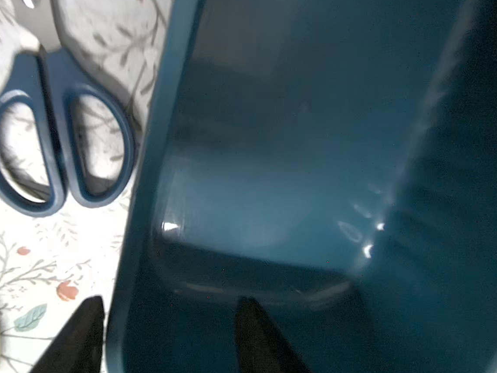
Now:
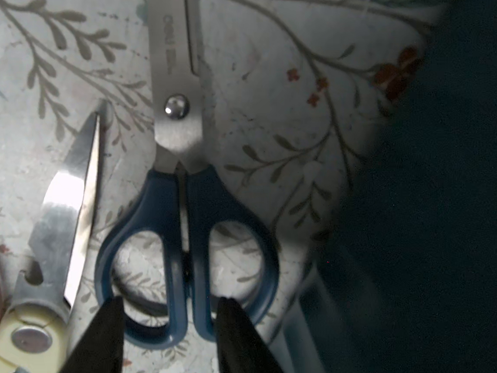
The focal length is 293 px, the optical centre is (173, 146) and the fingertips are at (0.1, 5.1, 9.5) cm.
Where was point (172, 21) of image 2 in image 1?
out of view
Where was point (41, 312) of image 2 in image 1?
out of view
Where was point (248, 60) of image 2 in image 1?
out of view
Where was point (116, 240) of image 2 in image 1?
out of view
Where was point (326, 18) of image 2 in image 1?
out of view
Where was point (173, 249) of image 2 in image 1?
[41, 118]
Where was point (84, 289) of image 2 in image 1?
out of view
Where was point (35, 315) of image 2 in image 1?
out of view
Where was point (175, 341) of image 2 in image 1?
[58, 209]
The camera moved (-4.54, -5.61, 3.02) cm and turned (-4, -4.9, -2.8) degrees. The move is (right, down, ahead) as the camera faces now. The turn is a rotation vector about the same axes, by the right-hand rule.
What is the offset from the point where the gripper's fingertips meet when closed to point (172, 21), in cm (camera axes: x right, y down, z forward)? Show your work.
Match in image 1: out of view, so can't triangulate
Depth by eye ≈ 8.4 cm
Right of the camera ≈ 0.0 cm
Down from the camera ≈ -3.4 cm
Offset = (right, down, depth) - fingertips = (0.0, -3.4, 8.4) - (0.1, 5.1, 9.5) = (-0.1, -8.5, -1.1) cm
Would the fingertips close on that exact spot? no
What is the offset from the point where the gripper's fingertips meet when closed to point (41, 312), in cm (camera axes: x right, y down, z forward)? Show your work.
Match in image 1: out of view, so can't triangulate
Depth by eye ≈ 11.5 cm
Right of the camera ≈ -5.2 cm
Down from the camera ≈ 6.1 cm
Offset = (right, down, depth) - fingertips = (-5.2, 6.1, 11.5) - (0.1, 5.1, 9.5) = (-5.3, 1.0, 2.0) cm
Would the fingertips close on that exact spot? no
